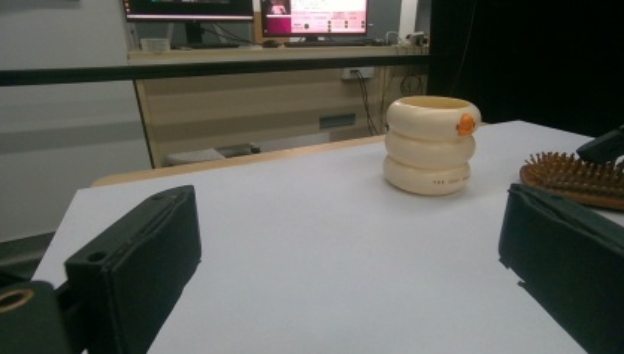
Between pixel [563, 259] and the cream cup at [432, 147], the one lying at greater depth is the cream cup at [432, 147].
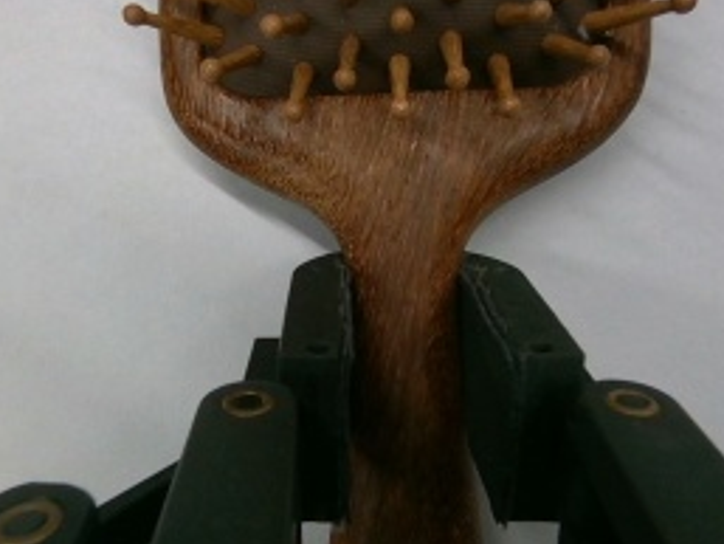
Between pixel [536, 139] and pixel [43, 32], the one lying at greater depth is pixel [43, 32].
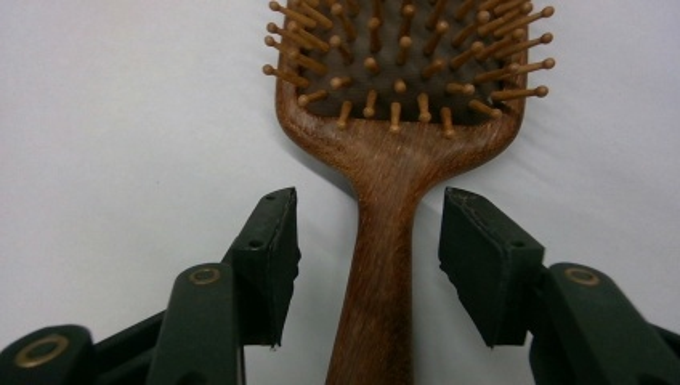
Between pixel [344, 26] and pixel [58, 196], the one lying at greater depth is pixel [58, 196].
